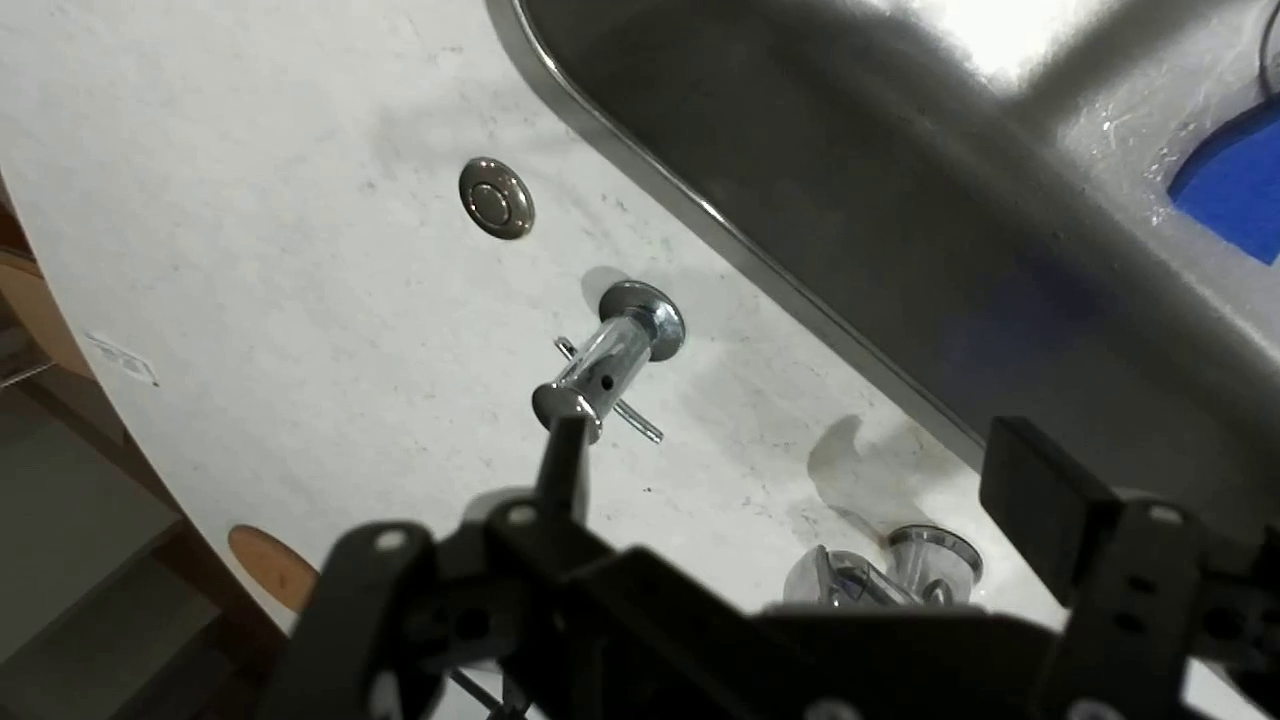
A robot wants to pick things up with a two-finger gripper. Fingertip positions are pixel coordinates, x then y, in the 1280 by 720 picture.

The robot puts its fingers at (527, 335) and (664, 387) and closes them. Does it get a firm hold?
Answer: Yes

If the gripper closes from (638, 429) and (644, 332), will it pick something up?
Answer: No

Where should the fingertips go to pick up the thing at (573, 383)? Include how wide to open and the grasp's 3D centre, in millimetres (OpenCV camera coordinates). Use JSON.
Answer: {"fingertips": [[592, 314], [593, 411]], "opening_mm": 63, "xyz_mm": [-25, 2, 353]}

